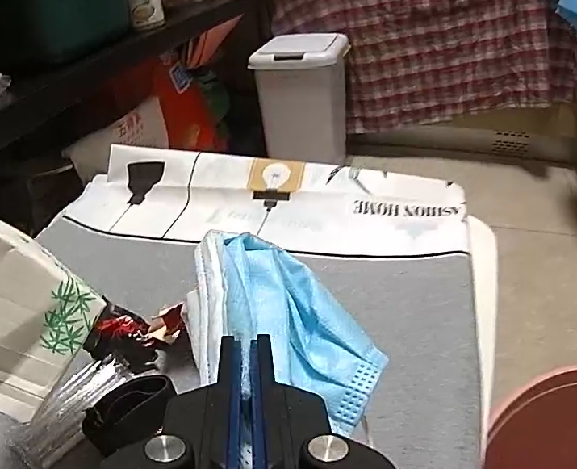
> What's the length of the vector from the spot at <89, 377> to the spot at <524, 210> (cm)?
Going straight from the spot at <89, 377> to the spot at <524, 210> covers 101.7 cm.
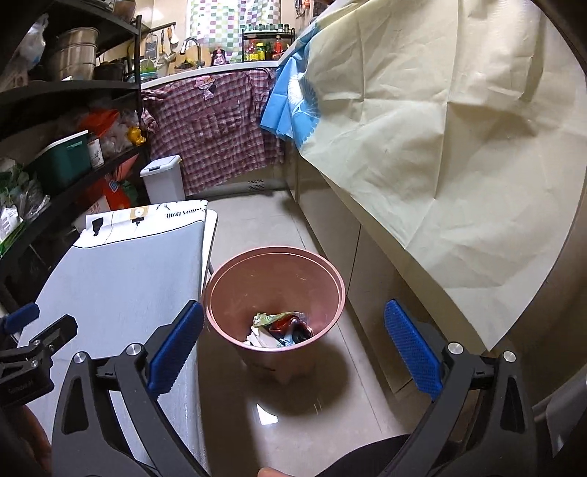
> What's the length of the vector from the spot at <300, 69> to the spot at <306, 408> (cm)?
Going straight from the spot at <300, 69> to the spot at <306, 408> covers 101.4 cm.
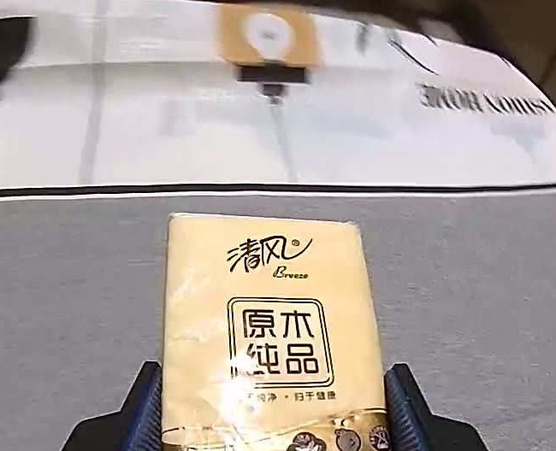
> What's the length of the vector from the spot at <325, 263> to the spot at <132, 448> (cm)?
Going straight from the spot at <325, 263> to the spot at <132, 448> covers 6.9 cm.
